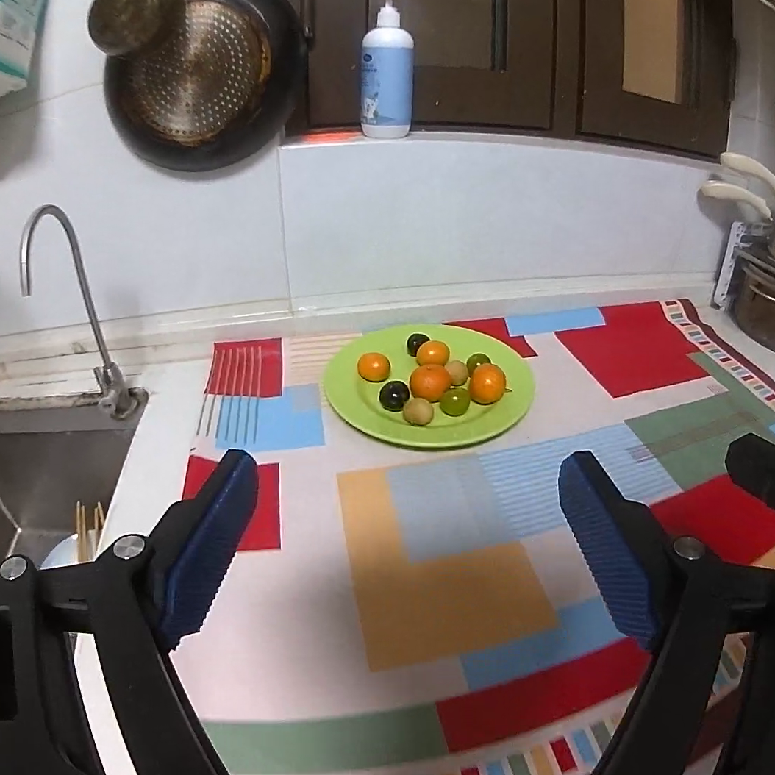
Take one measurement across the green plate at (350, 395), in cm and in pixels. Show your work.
Real span ≈ 21.7 cm
Edges: (323, 386), (534, 386)
Span in pixels = 534 − 323 = 211 px
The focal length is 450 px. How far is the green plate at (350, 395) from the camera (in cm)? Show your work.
Depth = focal length × real span / span in pixels = 450 × 21.7 / 211 = 46.3 cm
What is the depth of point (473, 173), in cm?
51.5
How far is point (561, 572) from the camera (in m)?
0.28
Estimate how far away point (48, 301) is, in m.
0.46
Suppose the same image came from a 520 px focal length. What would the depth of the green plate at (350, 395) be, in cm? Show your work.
Depth = focal length × real span / span in pixels = 520 × 21.7 / 211 = 53.5 cm
